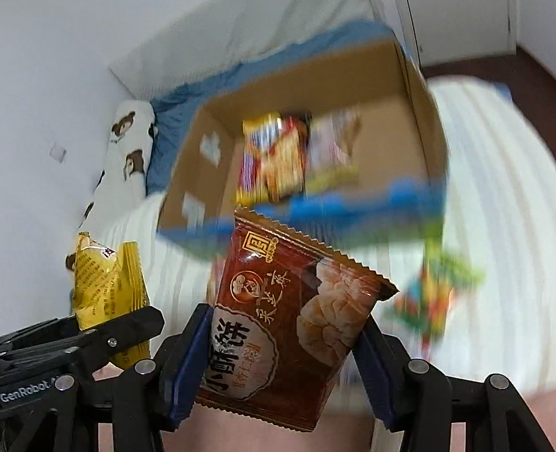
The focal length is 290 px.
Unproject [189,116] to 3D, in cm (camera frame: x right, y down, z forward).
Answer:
(-45.5, -56.7, 138.6)

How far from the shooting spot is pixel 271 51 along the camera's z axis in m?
1.397

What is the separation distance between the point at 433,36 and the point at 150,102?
182.1 centimetres

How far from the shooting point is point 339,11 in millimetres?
1195

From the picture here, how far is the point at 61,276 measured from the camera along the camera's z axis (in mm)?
1006

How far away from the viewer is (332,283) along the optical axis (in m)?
0.092

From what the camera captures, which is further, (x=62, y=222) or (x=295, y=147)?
(x=62, y=222)

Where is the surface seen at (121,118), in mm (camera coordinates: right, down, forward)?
(-871, -606, 1377)

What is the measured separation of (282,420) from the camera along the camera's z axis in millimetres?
98

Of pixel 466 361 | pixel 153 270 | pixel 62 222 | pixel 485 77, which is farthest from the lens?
pixel 485 77

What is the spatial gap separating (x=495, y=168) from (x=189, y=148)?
0.431 metres

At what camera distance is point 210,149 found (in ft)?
1.506

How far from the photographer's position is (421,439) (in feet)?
0.146

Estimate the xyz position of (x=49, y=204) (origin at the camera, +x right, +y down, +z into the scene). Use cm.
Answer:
(-103.3, -10.4, 101.2)

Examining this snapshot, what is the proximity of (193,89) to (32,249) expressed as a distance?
119.9 cm

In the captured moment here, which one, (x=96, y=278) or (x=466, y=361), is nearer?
(x=96, y=278)

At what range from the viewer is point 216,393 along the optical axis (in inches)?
3.90

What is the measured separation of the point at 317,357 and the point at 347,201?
168mm

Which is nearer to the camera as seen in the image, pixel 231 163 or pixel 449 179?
pixel 449 179

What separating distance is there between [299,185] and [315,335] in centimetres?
30.9

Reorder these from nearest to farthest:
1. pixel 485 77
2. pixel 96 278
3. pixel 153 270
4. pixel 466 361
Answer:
1. pixel 96 278
2. pixel 466 361
3. pixel 153 270
4. pixel 485 77

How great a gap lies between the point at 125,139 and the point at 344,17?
1.314 metres

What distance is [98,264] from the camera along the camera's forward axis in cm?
14.1
